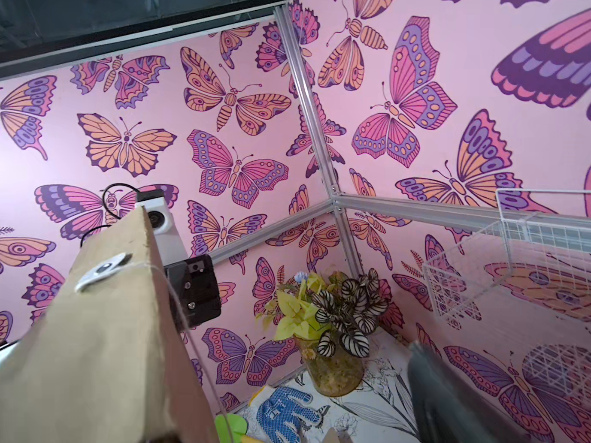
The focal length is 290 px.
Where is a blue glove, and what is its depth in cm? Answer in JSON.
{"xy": [278, 403], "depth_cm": 75.6}
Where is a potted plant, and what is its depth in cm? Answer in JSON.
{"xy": [329, 312], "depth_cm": 63.2}
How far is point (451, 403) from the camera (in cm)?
7.7
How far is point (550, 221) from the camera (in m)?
0.363
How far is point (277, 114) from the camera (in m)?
0.855
